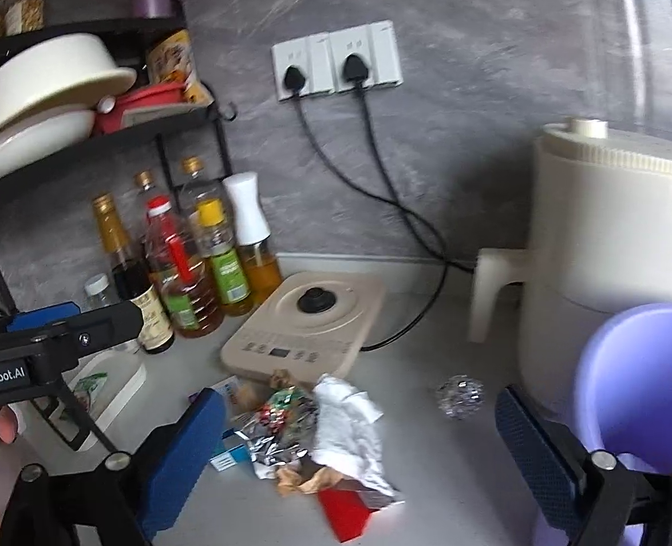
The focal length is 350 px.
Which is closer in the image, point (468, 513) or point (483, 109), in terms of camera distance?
point (468, 513)

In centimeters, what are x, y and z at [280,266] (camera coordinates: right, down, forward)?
(-9.6, -1.2, 60.4)

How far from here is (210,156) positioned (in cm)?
55.1

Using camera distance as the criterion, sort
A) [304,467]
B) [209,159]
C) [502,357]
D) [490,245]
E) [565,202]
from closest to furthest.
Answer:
1. [565,202]
2. [304,467]
3. [502,357]
4. [490,245]
5. [209,159]

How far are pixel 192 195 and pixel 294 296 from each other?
24.7cm

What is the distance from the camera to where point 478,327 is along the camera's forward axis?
36.0 centimetres

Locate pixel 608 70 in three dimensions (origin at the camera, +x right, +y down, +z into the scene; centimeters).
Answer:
(32.0, -25.2, 27.4)

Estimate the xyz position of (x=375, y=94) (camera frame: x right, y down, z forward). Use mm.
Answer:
(49, -234, 416)

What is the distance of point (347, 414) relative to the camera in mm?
286

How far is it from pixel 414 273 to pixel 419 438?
10.38 inches

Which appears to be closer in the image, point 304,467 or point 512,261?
point 304,467

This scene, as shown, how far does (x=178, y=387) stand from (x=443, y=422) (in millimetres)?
333

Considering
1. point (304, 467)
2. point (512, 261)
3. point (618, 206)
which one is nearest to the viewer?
point (618, 206)

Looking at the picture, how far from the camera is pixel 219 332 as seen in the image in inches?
20.40

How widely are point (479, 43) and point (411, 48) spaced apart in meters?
0.086

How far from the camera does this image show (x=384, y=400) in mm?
352

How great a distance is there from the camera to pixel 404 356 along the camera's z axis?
1.334ft

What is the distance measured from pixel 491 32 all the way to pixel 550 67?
3.19 inches

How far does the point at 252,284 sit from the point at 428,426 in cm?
35.4

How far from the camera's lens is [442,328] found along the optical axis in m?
0.439

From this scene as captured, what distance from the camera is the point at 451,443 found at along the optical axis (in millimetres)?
288

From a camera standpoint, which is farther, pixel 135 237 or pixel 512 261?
pixel 135 237

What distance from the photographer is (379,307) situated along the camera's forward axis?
471 mm
